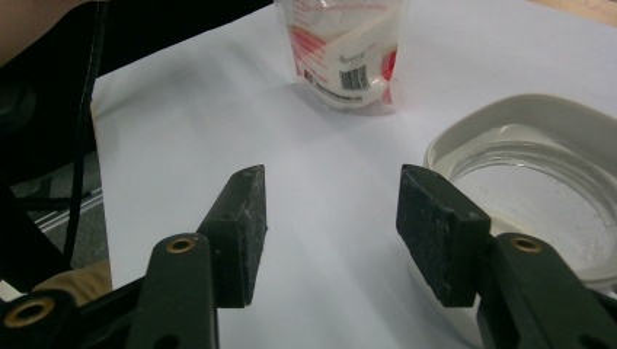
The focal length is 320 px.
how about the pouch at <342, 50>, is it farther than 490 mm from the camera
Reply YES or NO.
NO

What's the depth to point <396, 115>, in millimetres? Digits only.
287

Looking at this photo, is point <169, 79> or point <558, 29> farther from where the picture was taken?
point <169, 79>

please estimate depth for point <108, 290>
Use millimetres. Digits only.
282

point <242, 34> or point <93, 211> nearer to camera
point <242, 34>

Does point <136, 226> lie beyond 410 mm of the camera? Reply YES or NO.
NO

